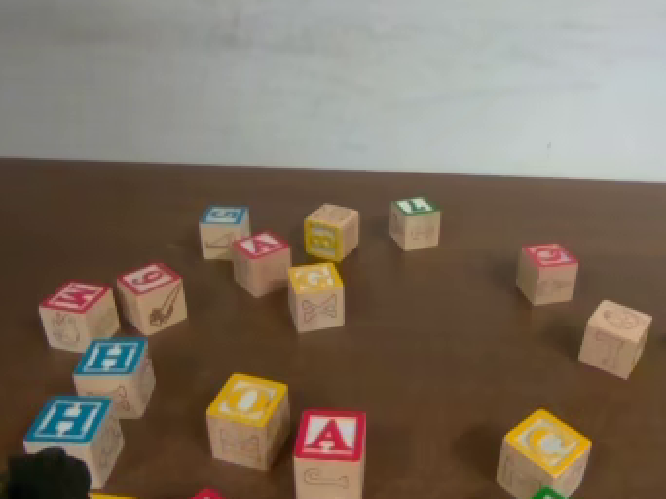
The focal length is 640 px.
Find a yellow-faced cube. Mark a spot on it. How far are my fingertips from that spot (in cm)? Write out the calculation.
Where the fingertips would meet: at (391, 480), depth ≈ 9.5 cm
Yellow-faced cube: at (546, 449), depth ≈ 28.6 cm
Ahead = object depth - fingertip depth = 28.6 - 9.5 = 19.1 cm
Right of the fingertips ≈ 6.8 cm
Down from the fingertips ≈ 5.3 cm
Straight-line distance = √(ahead² + right² + down²) = √(19.1² + 6.8² + 5.3²) = 21.0 cm
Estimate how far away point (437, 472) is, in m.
0.311
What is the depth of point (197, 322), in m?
0.407
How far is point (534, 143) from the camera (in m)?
0.613
